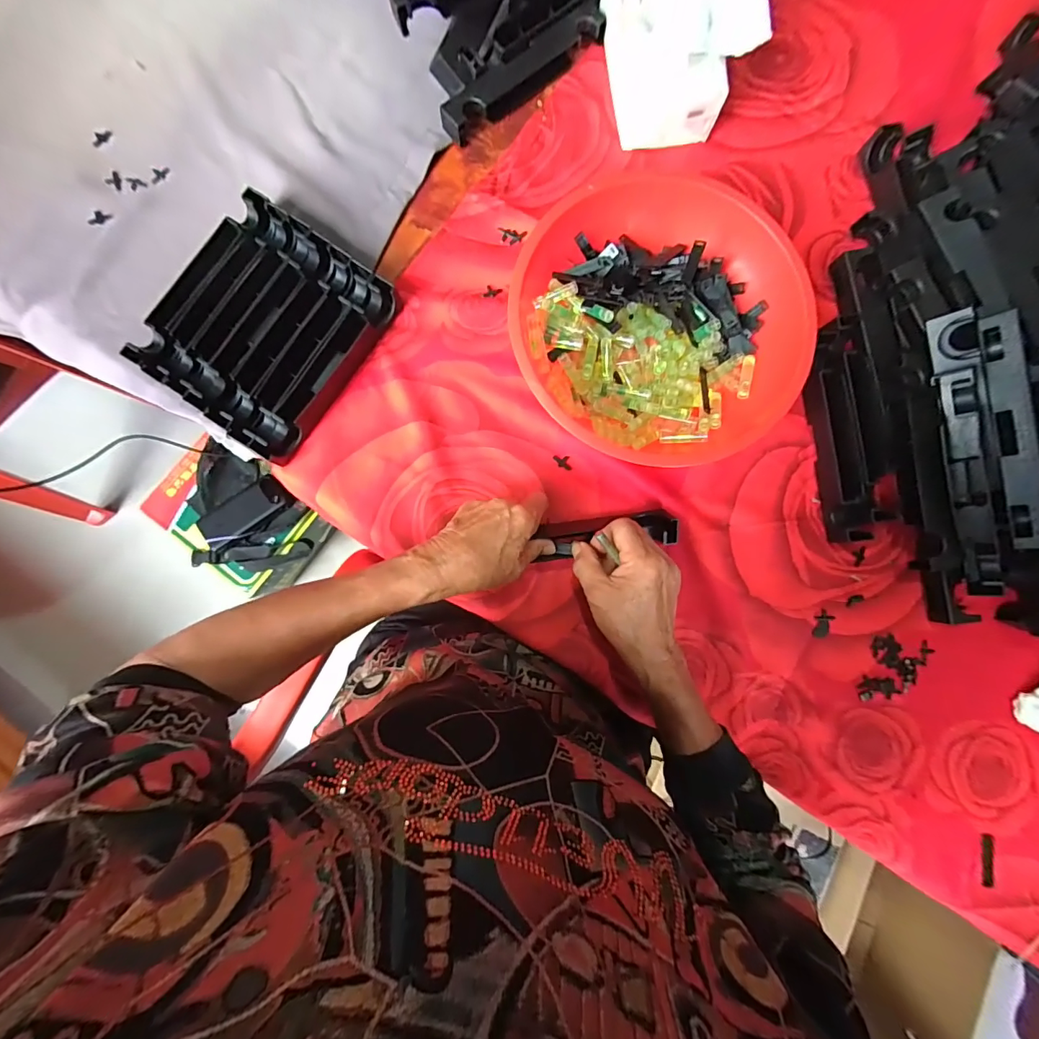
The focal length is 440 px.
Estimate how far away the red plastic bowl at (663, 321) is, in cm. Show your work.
Edge pixels: (507, 323), (817, 323)
Real size ≈ 28.1 cm
Size in the image = 817 - 507 = 310 px
Distance from the camera = focal length * real size / size in the image = 440 * 28.1 / 310 = 39.9 cm
